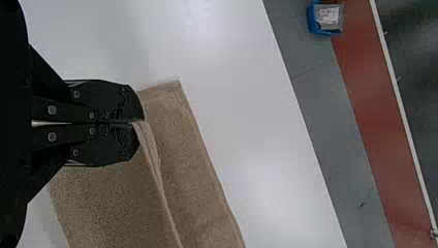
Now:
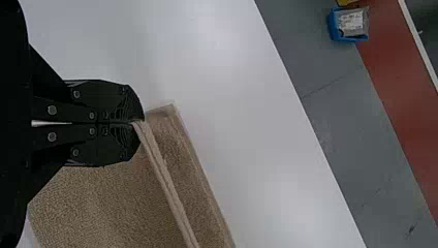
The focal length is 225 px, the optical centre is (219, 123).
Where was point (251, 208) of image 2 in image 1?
[247, 162]
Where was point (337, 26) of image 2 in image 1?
[315, 19]
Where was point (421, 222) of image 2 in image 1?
[369, 199]
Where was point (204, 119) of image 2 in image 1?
[213, 86]
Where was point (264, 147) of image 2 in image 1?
[260, 114]
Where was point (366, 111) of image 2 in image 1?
[334, 100]
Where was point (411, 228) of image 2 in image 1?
[362, 204]
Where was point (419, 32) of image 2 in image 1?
[385, 33]
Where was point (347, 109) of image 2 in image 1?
[318, 97]
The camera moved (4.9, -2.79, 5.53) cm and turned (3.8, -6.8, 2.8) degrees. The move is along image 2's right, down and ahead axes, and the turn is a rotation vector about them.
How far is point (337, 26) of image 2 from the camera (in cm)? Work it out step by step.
In image 1: (315, 19)
Lens distortion: small
With the camera's turn undone = (315, 19) rotated by (-3.8, 6.8, -2.8) degrees = (340, 26)
Disparity in x = 340 − 337 = 3 px, too small to triangulate
Depth by eye ≈ 156.8 cm
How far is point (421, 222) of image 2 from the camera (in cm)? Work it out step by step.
In image 1: (369, 199)
Lens distortion: small
With the camera's turn undone = (369, 199) rotated by (-3.8, 6.8, -2.8) degrees = (420, 215)
Disparity in y = 215 − 222 = -7 px, too small to triangulate
Depth by eye ≈ 169.4 cm
